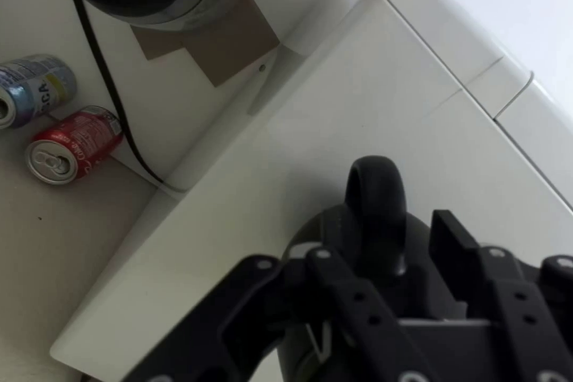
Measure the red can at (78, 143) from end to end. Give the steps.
True size ≈ 12.4 cm
Endpoints: (31, 171), (119, 121)
Apparent size = √((119 − 31)² + (171 − 121)²) = 101 px
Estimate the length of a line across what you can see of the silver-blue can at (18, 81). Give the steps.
True size ≈ 7.0 cm
Endpoints: (14, 60), (28, 121)
Apparent size = √((28 − 14)² + (121 − 60)²) = 63 px
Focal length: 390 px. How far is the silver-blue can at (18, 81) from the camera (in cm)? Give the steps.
Distance from the camera = focal length × true size ÷ apparent size = 390 × 7.0 ÷ 63 = 43.3 cm
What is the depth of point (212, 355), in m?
0.084
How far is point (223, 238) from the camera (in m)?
0.262
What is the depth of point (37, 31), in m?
0.482
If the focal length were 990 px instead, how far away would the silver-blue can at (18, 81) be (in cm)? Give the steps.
Distance from the camera = focal length × true size ÷ apparent size = 990 × 7.0 ÷ 63 = 110.0 cm
